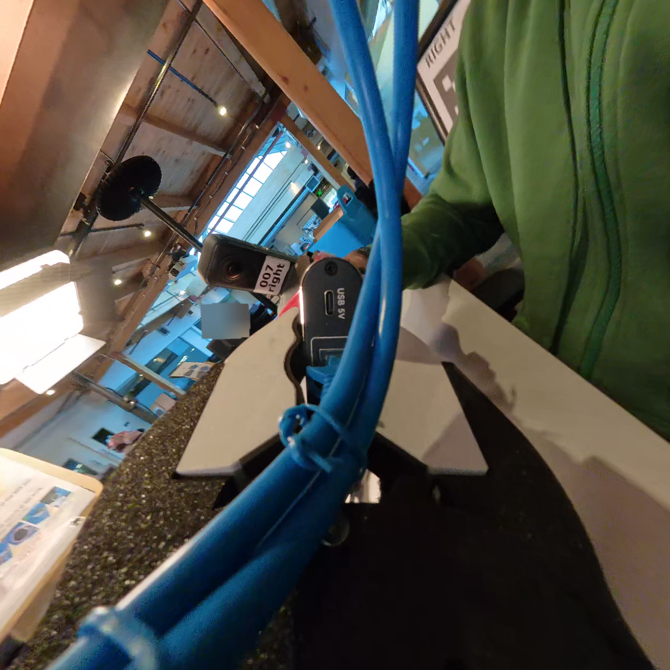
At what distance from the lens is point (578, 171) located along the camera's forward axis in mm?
178

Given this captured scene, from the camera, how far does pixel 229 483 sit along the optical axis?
6.1 cm

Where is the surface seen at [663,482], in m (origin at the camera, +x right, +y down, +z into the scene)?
(0.140, 0.063, 0.119)

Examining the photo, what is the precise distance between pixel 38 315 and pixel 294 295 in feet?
2.288

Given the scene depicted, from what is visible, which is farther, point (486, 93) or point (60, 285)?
point (60, 285)

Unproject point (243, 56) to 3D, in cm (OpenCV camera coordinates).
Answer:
(-123.4, -375.2, 378.5)

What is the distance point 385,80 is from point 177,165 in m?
3.529

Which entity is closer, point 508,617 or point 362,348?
point 508,617

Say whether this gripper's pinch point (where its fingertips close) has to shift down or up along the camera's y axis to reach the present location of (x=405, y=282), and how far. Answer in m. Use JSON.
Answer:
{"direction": "up", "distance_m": 0.064}

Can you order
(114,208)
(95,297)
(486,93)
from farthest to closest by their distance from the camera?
(114,208) → (95,297) → (486,93)

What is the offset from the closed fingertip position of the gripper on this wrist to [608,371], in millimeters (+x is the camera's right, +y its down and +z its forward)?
(177, 33, 38)

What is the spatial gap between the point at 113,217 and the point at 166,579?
2010 mm

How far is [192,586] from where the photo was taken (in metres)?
0.043

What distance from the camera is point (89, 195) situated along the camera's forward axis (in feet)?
10.616

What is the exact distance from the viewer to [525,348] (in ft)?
0.709

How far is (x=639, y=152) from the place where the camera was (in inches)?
5.41

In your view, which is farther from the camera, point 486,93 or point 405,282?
point 405,282

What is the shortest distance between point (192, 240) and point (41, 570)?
154.5cm

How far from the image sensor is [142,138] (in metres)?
3.610

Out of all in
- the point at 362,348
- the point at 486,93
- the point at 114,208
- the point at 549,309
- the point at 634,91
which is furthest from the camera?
the point at 114,208

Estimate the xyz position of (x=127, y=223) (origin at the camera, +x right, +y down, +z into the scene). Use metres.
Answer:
(-3.496, -1.870, 4.729)

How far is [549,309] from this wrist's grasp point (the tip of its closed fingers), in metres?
0.197

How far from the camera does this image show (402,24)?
6.4 cm

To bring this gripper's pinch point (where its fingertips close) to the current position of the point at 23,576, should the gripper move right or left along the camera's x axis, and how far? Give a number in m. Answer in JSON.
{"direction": "left", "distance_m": 0.448}

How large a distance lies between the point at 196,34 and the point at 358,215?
4177 millimetres

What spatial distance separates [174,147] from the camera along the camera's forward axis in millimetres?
4327

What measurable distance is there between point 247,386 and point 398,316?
4.8cm
